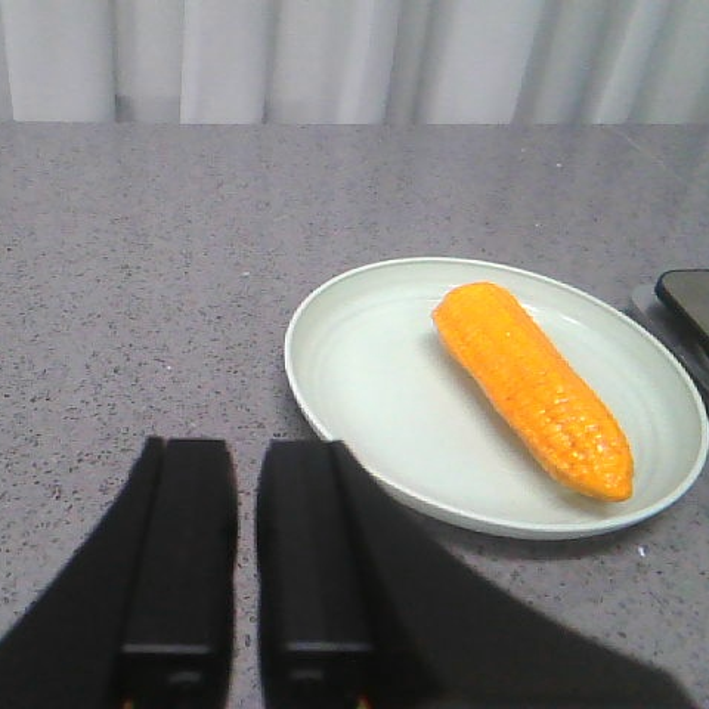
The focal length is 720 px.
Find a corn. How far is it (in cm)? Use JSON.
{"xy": [576, 439], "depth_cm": 30.5}
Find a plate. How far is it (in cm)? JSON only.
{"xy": [375, 383], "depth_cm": 38.0}
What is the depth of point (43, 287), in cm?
44.5
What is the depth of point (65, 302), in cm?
43.3
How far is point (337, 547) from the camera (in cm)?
9.0
